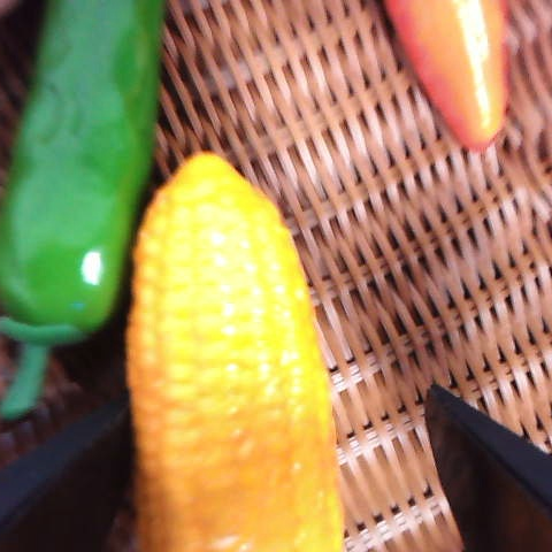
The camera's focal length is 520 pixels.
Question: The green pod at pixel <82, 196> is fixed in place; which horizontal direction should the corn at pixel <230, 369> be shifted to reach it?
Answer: left

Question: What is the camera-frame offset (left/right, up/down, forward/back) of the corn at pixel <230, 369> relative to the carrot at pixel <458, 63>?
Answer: left: 5.7 cm, down: 7.5 cm and back: 3.5 cm

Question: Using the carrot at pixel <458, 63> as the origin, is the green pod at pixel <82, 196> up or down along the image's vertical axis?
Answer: down

